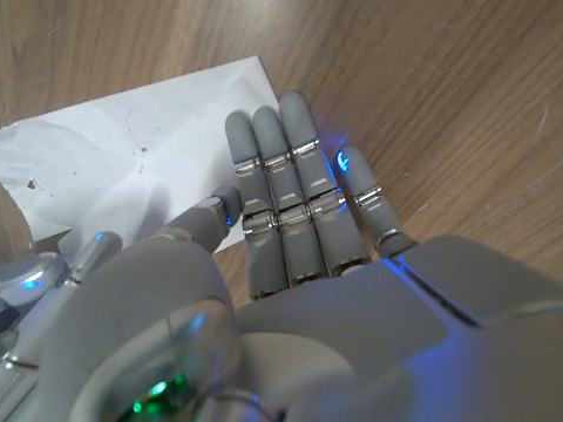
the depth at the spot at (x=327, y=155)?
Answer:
Maybe 15.5 cm.
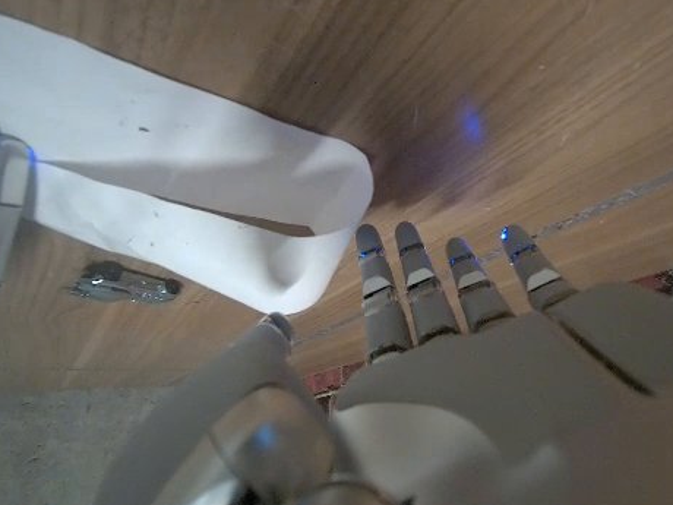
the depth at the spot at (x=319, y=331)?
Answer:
Maybe 49.8 cm.
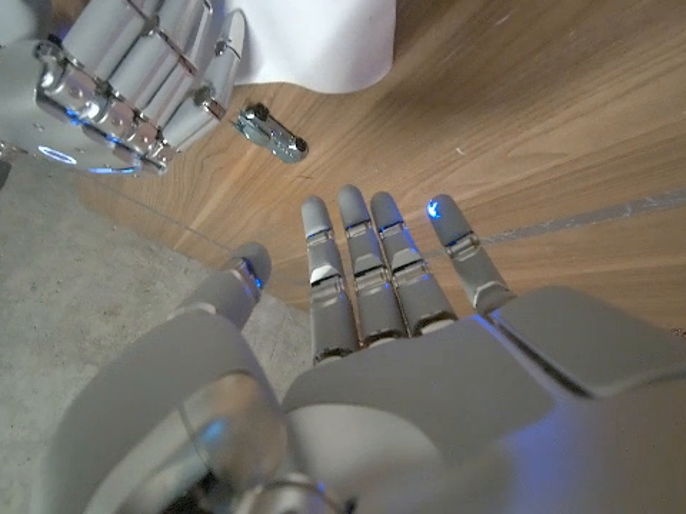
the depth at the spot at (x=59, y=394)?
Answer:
Maybe 60.4 cm.
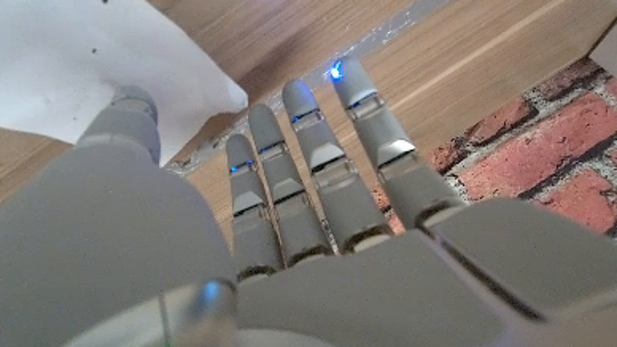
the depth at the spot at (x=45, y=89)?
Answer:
Maybe 12.8 cm.
